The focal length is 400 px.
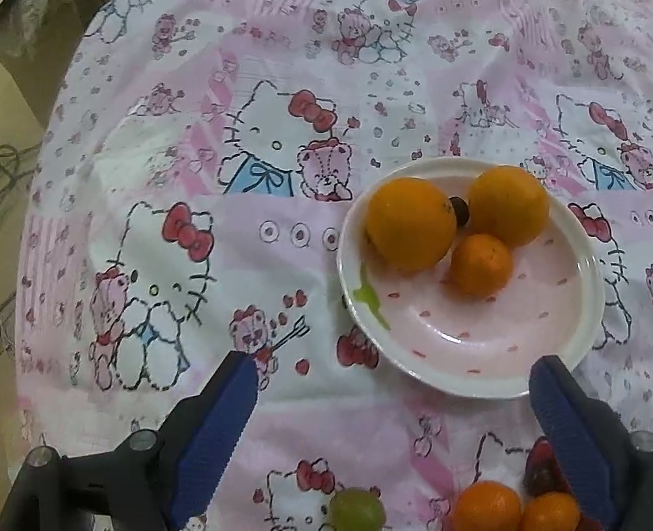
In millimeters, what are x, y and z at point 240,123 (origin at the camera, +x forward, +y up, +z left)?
(330, 121, 78)

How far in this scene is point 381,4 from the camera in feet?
1.297

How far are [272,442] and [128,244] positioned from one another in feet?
0.553

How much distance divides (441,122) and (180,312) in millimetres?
263

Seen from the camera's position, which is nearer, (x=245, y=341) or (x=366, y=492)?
(x=366, y=492)

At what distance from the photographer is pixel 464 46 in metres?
0.383

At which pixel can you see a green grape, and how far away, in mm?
(358, 512), 191 mm

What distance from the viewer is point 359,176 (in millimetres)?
313

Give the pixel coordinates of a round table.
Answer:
[325, 30]

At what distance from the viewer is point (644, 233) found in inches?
10.91

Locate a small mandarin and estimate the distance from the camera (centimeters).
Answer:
(481,266), 25.5 centimeters

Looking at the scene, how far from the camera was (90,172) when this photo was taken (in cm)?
30.2

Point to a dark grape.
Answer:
(460, 209)

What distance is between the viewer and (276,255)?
274mm

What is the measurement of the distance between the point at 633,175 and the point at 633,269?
0.395ft

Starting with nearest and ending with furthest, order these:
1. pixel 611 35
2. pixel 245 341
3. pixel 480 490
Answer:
pixel 480 490 < pixel 245 341 < pixel 611 35

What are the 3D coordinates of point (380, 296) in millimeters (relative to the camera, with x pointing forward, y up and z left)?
(270, -21, -36)

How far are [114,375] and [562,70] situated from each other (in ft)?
1.769

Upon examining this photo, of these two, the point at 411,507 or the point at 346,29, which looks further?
the point at 346,29

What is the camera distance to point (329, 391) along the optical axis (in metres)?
0.238

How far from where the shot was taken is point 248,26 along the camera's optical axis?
1.152ft
